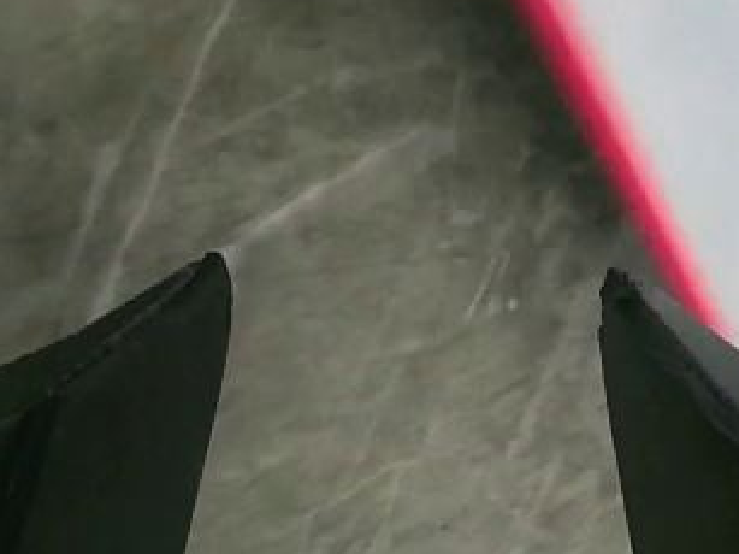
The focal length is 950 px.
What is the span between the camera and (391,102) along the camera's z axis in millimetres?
282

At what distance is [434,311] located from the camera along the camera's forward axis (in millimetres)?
313

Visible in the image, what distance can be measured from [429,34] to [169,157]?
0.092 m

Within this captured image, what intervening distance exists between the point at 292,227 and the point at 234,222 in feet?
0.061

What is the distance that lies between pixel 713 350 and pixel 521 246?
0.228 m

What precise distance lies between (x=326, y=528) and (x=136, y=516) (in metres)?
0.198

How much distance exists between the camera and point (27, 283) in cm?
22.9

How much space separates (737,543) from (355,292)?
0.697 feet

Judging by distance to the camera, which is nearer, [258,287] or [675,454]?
[675,454]

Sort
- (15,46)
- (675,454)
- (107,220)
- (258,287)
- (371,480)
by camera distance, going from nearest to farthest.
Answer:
(675,454) < (15,46) < (107,220) < (258,287) < (371,480)

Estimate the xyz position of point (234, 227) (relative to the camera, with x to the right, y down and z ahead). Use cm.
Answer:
(-3.6, -1.4, 26.0)

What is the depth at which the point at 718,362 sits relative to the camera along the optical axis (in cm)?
10.2

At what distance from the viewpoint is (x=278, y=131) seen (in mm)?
260

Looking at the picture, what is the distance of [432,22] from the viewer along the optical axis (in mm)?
284

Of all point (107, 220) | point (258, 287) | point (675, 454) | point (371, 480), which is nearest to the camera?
point (675, 454)

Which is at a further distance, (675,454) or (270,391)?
(270,391)

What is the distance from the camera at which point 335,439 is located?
30.0cm

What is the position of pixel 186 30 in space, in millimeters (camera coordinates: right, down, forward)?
(-46, -62, 237)

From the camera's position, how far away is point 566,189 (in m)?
0.340

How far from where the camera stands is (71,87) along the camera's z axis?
0.733ft

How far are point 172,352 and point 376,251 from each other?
0.559 feet

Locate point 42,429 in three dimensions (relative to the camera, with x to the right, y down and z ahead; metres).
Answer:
(-0.029, 0.013, 0.089)

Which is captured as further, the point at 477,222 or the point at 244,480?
the point at 477,222
